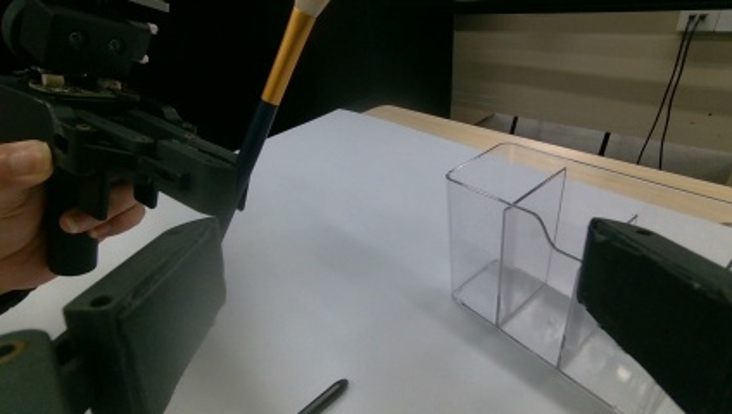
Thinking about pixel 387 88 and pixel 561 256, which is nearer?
pixel 561 256

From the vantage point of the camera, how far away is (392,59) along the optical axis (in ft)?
3.720

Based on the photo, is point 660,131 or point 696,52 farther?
point 660,131

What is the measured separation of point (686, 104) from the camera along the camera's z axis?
1.133m

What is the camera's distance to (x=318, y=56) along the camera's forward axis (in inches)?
37.09

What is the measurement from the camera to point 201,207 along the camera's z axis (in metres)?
0.156

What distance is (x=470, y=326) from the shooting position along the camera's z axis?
9.83 inches

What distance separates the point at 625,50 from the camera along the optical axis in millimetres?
1183

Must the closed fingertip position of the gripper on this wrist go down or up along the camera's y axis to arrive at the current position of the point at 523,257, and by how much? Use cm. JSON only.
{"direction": "down", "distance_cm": 2.1}

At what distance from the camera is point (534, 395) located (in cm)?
20.6

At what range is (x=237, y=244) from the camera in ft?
1.210

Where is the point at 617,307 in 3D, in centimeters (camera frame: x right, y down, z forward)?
(5.3, 2.1, 7.8)

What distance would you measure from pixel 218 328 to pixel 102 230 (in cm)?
11.0

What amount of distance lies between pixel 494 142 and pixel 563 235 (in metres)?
0.298

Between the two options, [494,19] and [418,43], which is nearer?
[418,43]

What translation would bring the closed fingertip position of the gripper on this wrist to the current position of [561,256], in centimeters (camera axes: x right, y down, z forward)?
(8.4, 1.7, 6.3)

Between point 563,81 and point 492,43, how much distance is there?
0.326 m

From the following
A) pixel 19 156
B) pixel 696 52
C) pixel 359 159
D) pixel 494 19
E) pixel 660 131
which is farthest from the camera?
pixel 494 19

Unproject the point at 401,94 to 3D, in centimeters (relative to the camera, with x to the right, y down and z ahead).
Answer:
(11.7, -36.4, 121.4)

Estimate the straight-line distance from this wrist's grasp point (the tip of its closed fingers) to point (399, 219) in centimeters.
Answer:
25.3

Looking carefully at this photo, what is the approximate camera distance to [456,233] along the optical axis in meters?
0.235

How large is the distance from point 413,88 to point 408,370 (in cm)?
113.6

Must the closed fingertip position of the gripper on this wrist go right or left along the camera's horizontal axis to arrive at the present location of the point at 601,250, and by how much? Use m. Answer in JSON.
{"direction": "right", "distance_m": 0.042}

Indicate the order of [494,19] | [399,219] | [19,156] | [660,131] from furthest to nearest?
1. [494,19]
2. [660,131]
3. [399,219]
4. [19,156]

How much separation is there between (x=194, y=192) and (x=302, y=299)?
161 mm

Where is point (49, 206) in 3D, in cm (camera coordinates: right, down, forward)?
(-17.0, 0.0, 20.0)

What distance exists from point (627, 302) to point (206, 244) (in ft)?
0.289
